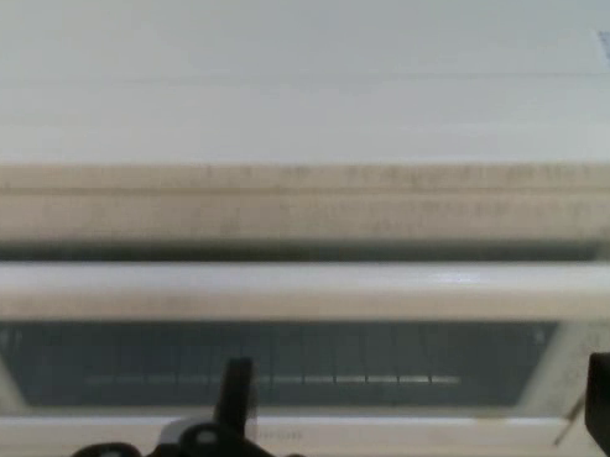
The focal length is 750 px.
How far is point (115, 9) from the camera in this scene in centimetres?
40.1

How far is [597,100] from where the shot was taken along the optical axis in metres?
0.354

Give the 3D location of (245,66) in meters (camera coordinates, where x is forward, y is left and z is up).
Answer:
(0.370, 0.029, 0.080)

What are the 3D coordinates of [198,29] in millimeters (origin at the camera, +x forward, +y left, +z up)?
(391, 55, 104)

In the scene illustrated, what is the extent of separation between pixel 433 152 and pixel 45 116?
6.96 inches

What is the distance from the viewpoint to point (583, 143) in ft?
1.101

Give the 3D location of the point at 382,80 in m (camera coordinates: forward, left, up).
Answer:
(0.364, -0.037, 0.071)

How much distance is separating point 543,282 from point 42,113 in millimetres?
234

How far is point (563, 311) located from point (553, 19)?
165mm

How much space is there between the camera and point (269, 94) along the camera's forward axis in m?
0.356

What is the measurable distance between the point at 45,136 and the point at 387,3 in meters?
0.193

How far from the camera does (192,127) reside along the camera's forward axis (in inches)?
13.37

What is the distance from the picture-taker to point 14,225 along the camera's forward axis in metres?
0.348

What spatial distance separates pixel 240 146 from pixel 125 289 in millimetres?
81

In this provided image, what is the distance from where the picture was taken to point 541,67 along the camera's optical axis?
371mm

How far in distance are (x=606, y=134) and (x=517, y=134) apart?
0.039m

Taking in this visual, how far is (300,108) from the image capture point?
1.149 feet

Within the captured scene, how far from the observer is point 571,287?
31.2 centimetres
